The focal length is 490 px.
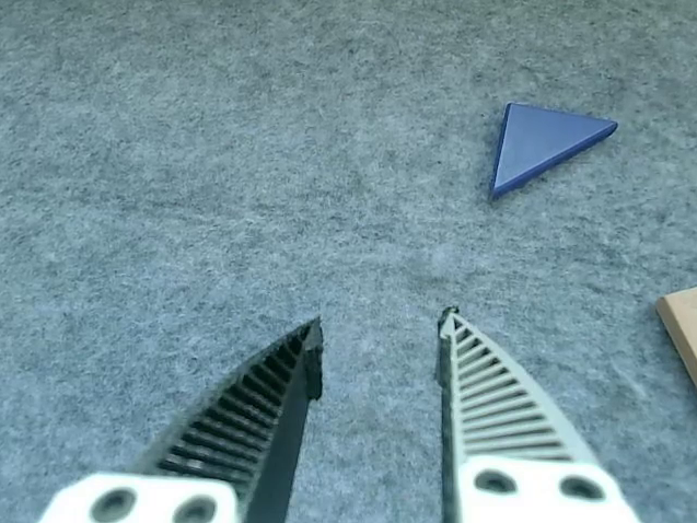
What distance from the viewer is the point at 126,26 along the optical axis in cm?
27.6

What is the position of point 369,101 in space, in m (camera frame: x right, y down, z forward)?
(0.010, -0.078, 0.241)

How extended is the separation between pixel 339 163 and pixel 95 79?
0.143 m

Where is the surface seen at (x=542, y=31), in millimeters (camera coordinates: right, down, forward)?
(98, -116, 251)

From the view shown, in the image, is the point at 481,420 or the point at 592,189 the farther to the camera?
the point at 592,189

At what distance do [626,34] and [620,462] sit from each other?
0.663ft

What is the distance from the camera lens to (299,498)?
0.172m

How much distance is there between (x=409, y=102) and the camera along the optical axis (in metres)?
0.239

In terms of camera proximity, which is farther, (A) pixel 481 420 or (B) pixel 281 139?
(B) pixel 281 139

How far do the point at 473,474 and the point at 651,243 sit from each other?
17.0 centimetres

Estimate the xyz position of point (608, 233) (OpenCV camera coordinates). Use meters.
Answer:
(0.107, -0.011, 0.203)

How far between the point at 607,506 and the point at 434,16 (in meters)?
0.252

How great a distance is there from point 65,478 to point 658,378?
21.9cm

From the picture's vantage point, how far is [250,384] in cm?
10.5

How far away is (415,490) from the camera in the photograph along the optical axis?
0.170 meters

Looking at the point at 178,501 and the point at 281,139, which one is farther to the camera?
the point at 281,139

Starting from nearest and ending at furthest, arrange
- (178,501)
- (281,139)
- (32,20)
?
(178,501) < (281,139) < (32,20)

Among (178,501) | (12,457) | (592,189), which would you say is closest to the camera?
(178,501)

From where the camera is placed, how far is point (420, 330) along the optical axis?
0.193 m

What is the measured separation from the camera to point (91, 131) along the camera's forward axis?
247 millimetres

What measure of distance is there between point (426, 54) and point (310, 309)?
0.145 metres

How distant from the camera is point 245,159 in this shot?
0.763 ft

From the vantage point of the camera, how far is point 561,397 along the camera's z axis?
7.05 inches
